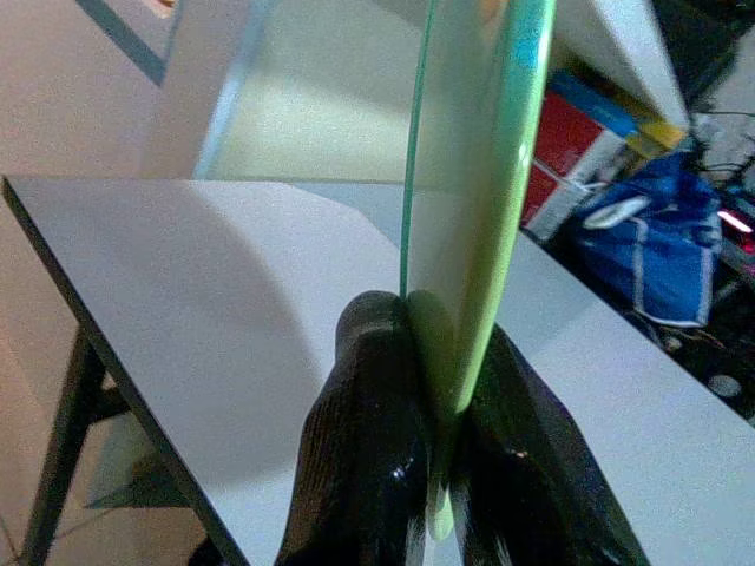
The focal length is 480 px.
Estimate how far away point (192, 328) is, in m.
0.297
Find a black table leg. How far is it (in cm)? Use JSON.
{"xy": [83, 388], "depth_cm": 42.9}
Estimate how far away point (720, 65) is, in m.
0.889
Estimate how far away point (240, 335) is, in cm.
31.3
